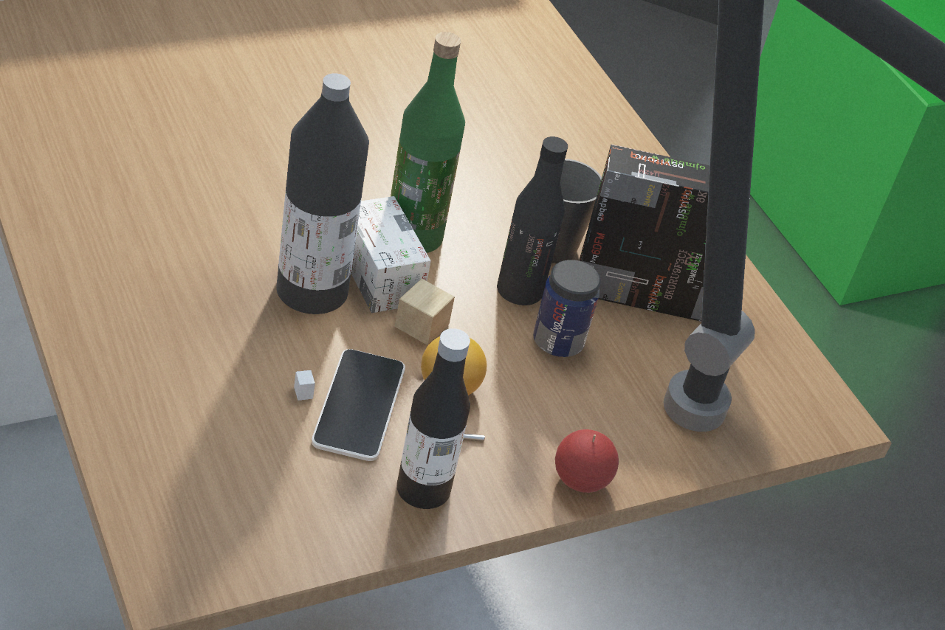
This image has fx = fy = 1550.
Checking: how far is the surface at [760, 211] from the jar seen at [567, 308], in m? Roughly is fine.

1.9 meters

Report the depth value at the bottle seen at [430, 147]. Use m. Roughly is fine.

1.9 meters

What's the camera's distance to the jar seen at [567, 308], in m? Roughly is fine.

1.8 meters

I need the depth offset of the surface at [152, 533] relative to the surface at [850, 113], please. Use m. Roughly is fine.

-1.7 meters

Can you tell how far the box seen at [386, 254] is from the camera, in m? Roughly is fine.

1.9 meters

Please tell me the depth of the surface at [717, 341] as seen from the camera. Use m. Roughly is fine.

1.7 meters

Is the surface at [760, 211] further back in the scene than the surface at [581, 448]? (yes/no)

yes

